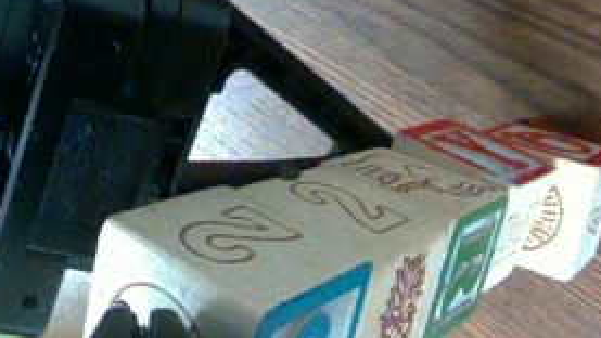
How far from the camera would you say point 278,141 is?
10.53 inches

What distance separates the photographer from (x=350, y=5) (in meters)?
0.242

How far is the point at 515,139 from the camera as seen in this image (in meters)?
0.197

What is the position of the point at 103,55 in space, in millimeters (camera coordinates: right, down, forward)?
(-30, -17, 104)

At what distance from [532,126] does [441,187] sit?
0.081 m

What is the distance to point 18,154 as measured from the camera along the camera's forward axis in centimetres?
10.4

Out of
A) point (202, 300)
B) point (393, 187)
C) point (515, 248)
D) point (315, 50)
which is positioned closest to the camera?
point (202, 300)

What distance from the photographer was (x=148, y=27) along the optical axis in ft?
0.350

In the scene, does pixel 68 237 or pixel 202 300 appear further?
pixel 68 237

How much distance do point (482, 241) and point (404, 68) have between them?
0.318ft

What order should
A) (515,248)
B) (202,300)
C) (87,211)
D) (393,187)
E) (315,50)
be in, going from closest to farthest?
(202,300) < (87,211) < (393,187) < (515,248) < (315,50)

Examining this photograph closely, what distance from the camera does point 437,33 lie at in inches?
9.03

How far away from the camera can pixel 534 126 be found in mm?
219

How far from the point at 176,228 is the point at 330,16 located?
0.528 ft

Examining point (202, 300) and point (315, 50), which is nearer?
point (202, 300)

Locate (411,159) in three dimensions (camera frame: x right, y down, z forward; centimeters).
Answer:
(2.3, -0.3, 16.1)

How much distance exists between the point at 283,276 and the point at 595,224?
13.3 cm

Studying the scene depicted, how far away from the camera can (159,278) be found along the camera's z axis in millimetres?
92

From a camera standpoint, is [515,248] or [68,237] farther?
[515,248]

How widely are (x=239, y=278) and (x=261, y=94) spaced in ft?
0.593

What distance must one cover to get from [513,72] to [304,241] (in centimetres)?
13.3

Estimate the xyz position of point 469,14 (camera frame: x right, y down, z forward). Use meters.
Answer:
(0.049, -0.047, 0.223)

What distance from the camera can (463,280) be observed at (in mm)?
150
